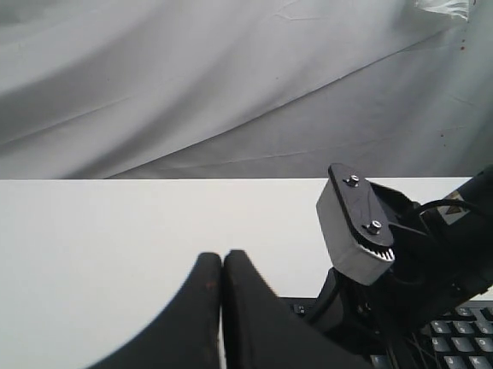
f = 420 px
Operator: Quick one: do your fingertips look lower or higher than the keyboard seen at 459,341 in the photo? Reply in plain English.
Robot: In the photo, the fingertips appear higher than the keyboard seen at 459,341.
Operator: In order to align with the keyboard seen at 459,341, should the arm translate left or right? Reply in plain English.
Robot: right
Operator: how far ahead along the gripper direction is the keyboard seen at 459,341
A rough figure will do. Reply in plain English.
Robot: The keyboard seen at 459,341 is 0.18 meters ahead.
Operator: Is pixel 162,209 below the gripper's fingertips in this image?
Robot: No.
